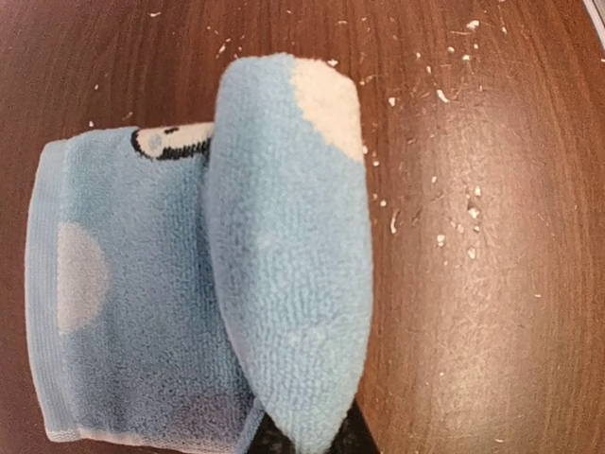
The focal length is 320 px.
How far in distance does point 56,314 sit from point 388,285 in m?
0.126

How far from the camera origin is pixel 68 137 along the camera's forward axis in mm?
127

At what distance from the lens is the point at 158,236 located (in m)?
0.101

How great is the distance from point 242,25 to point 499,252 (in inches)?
5.71

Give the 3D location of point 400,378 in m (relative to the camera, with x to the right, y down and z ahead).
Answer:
(0.033, 0.053, 0.107)

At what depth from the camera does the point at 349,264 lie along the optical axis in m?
0.081

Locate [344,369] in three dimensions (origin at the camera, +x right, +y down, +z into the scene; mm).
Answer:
(8, 33, 74)

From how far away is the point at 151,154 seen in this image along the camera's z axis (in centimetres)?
10.1

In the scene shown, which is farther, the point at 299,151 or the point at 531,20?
the point at 531,20

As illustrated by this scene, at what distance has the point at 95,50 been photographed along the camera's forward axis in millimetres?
130

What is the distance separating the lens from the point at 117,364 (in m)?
0.097

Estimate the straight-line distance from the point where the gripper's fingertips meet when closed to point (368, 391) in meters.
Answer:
0.026

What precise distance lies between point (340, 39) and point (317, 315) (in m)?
0.110

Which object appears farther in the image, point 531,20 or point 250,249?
point 531,20

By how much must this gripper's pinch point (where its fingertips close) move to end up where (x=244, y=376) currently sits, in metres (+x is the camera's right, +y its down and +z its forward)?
(-0.023, -0.006, 0.005)

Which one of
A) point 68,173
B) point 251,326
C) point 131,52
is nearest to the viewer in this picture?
point 251,326

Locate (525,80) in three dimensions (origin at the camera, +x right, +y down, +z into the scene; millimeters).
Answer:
(95, -69, 107)

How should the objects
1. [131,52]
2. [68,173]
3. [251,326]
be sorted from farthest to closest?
[131,52] > [68,173] > [251,326]

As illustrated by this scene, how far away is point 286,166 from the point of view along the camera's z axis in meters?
0.083

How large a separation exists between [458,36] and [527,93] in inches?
1.56

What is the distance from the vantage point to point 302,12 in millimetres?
119

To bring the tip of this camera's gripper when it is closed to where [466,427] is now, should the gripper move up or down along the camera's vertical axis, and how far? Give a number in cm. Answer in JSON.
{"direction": "down", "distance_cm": 2.5}

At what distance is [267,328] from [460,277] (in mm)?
73

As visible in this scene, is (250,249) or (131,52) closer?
(250,249)

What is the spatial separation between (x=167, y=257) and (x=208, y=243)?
0.054 feet

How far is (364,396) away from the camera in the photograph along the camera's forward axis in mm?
108

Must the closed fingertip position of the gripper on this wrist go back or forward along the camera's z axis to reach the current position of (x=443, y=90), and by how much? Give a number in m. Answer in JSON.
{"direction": "forward", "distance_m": 0.018}
